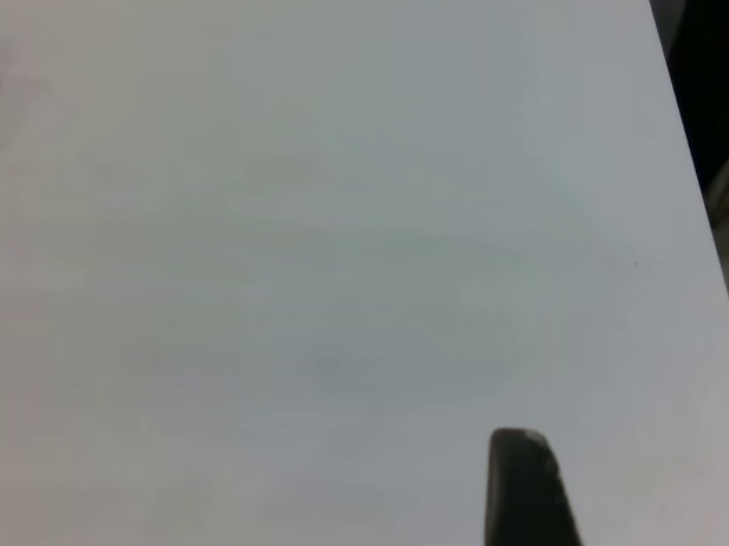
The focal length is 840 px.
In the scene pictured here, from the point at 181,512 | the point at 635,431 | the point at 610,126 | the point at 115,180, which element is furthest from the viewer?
the point at 610,126

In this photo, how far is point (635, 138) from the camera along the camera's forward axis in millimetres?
577

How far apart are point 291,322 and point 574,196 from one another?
0.20 meters

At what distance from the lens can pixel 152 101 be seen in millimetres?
559

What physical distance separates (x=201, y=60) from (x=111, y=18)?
7.5cm

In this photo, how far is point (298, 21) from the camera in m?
0.61

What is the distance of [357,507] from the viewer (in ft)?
1.44

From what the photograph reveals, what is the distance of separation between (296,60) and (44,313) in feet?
0.80

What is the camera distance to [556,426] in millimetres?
469

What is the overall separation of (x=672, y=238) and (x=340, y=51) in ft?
0.85

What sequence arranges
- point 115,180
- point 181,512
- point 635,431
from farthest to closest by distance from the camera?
point 115,180 → point 635,431 → point 181,512

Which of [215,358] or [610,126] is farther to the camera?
[610,126]

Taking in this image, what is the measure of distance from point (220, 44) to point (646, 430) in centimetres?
37.6

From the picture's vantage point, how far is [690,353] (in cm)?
49.9

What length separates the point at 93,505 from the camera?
16.83 inches

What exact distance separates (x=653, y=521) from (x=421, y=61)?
1.105ft

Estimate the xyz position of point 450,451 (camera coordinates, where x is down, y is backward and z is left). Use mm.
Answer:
(96, -457, -46)

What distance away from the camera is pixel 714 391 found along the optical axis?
48.7cm

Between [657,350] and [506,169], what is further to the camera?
[506,169]

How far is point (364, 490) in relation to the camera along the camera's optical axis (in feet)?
1.45

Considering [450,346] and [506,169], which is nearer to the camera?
[450,346]

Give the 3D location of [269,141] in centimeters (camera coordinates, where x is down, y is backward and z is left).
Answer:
(-8.7, -55.1, 6.3)

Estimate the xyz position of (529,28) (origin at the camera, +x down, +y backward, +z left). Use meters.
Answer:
(-0.181, -0.621, -0.121)
